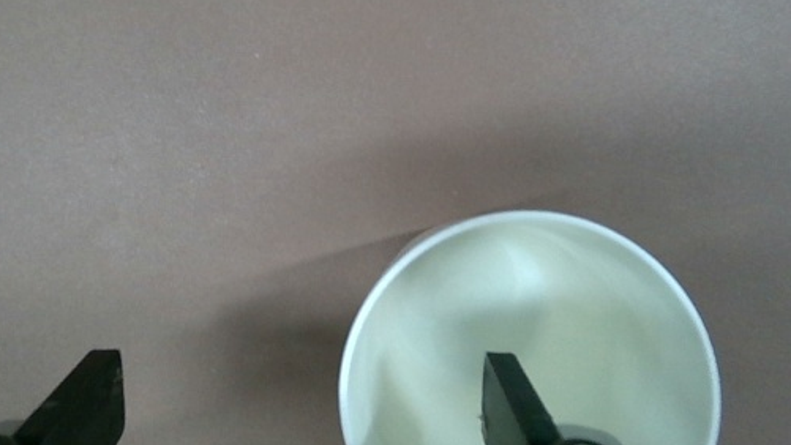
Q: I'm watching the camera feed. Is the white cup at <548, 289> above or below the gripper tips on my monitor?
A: above
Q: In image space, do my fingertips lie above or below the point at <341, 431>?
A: above
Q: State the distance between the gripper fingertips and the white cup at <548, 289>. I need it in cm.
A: 8.8 centimeters
